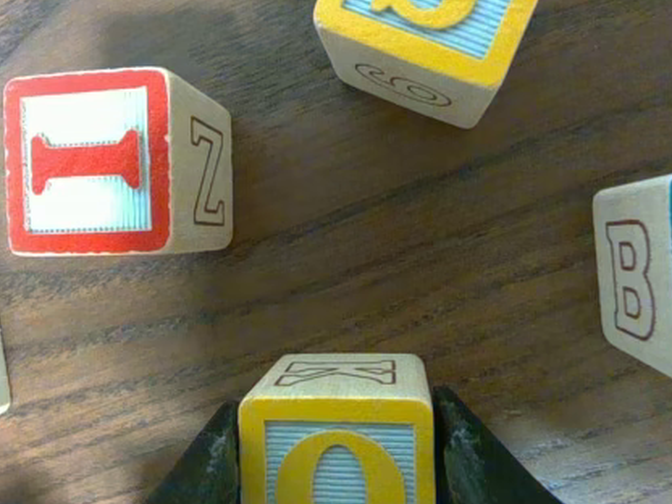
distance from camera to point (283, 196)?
110 millimetres
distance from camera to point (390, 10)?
77 millimetres
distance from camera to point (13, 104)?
85 millimetres
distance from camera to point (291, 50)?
110 millimetres
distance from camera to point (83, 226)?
84 millimetres
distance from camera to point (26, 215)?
85 millimetres
